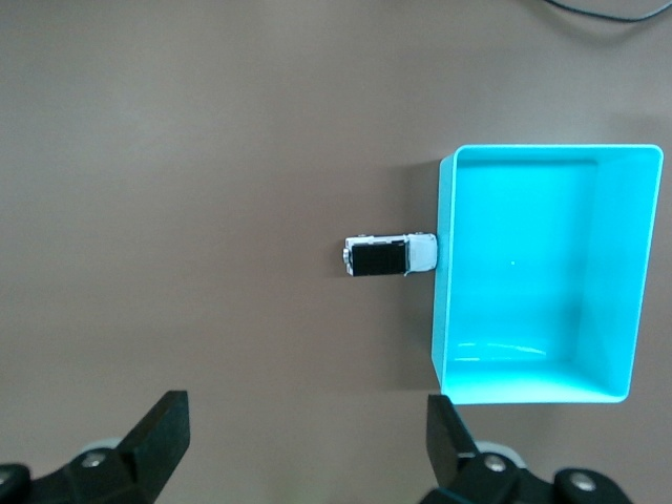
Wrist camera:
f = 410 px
How far must I push the gripper forward so the fingertips line up with the jeep?
Answer: 37.2cm
From the wrist camera's point of view, how high or low is the jeep relative to the gripper's aim?
Answer: up 1.5cm
what sideways move puts the gripper in line with the jeep?
Answer: right 8.3cm
